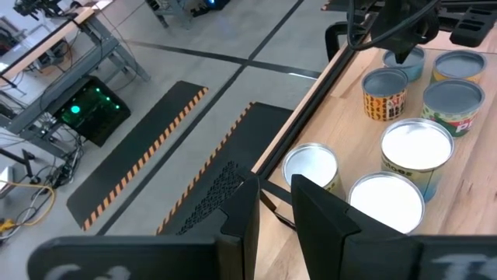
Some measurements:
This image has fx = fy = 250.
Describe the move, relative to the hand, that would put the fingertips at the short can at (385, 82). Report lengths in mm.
Right 201 mm; up 10 mm; forward 306 mm.
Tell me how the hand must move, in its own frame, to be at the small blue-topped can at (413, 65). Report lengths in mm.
Right 267 mm; up 33 mm; forward 351 mm.
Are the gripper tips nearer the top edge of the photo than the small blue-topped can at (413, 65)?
No.
